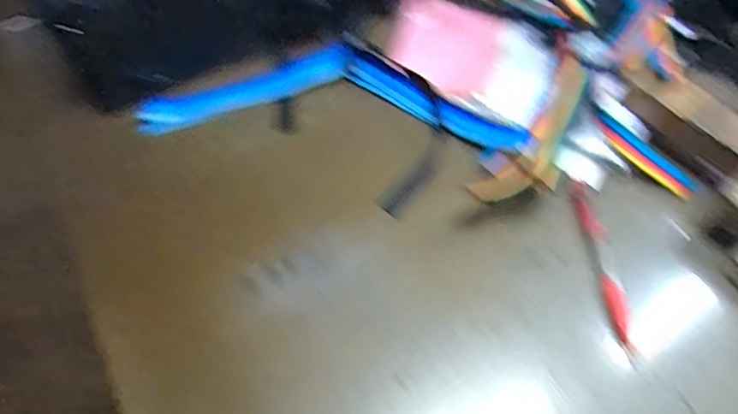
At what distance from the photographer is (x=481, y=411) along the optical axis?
308 mm

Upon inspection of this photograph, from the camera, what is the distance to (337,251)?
35.5 centimetres

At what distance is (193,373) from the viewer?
0.314m

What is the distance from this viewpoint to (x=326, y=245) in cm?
35.4

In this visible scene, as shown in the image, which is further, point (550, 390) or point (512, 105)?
point (512, 105)

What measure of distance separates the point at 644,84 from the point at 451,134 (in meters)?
0.153

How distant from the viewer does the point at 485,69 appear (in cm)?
43.9

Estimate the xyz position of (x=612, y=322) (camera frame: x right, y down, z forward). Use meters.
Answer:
(0.162, 0.077, 0.325)

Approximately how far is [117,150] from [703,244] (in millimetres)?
458

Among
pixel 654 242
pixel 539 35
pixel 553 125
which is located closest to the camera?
pixel 654 242

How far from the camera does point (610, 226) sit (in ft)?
1.161

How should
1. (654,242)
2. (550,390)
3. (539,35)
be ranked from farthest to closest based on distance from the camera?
(539,35) > (654,242) > (550,390)

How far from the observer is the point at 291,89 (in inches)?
17.52

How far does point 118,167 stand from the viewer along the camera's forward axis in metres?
0.416

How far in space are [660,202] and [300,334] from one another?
0.278 meters

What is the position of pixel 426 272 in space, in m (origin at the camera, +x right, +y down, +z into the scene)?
(0.042, 0.047, 0.354)

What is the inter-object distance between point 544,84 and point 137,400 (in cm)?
38.3

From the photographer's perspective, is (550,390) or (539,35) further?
(539,35)

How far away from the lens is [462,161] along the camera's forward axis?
387 mm

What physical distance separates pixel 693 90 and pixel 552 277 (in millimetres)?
186

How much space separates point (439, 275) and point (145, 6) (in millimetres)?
326

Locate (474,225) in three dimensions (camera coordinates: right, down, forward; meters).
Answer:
(0.078, 0.014, 0.363)

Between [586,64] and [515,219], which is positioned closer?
[515,219]
